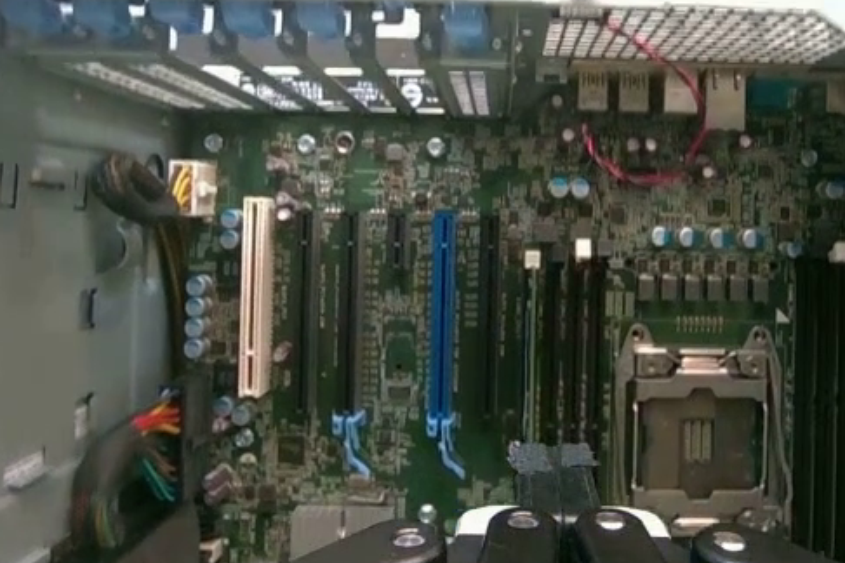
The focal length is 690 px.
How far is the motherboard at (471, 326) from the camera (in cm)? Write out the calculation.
Actual size ≈ 27.6 cm
Edges: (186, 353), (797, 297)
Size in pixels = √((797 - 186)² + (353 - 297)²) = 614 px
Distance from the camera = focal length × actual size / size in pixels = 690 × 27.6 / 614 = 31.0 cm
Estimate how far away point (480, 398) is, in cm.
30.6
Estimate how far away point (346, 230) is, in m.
0.30
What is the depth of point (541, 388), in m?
0.31
